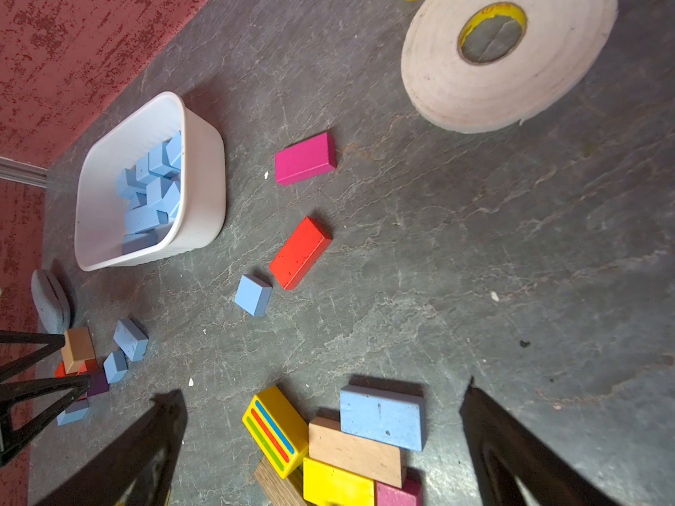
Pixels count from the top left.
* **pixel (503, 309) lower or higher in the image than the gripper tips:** higher
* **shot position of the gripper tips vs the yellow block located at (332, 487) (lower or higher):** higher
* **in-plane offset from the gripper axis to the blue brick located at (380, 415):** right by 4.2 cm / down by 10.2 cm
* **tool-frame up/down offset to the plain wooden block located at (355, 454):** down by 13.2 cm
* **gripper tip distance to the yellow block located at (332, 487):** 16.8 cm
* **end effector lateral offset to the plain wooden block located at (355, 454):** right by 2.5 cm
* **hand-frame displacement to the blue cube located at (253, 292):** left by 6.7 cm / down by 7.2 cm / forward by 16.7 cm
